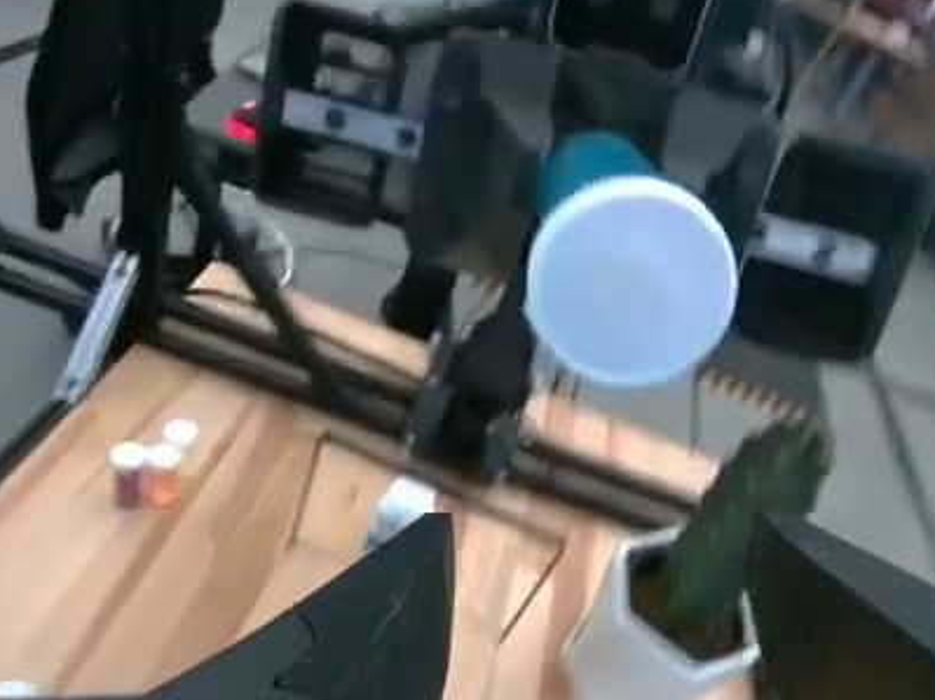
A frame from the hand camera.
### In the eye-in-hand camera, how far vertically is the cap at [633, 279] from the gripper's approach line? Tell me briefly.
Around 37 millimetres up, I think.

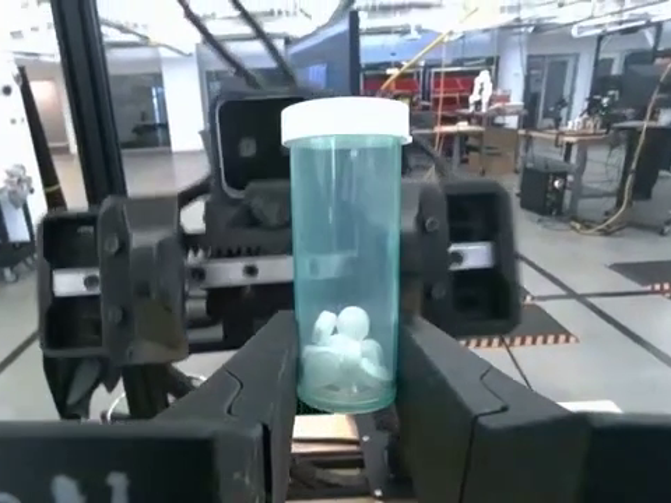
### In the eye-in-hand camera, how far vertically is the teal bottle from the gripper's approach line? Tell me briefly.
Around 23 millimetres up, I think.

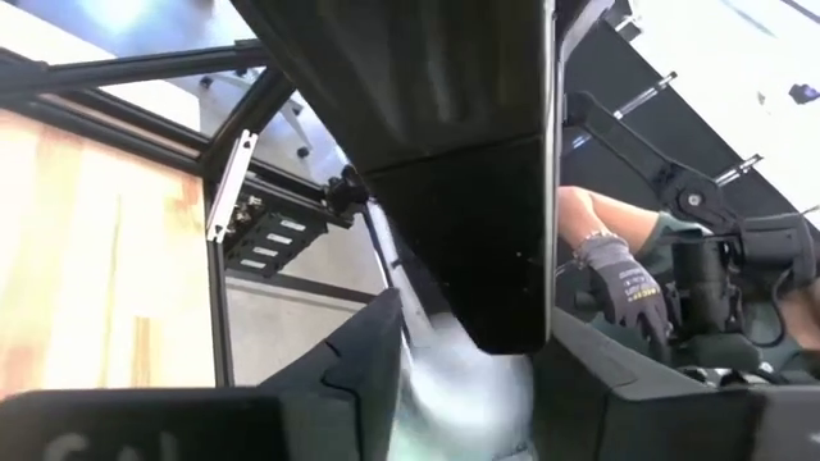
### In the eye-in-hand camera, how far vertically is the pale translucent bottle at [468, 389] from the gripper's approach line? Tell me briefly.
Around 9 millimetres down, I think.

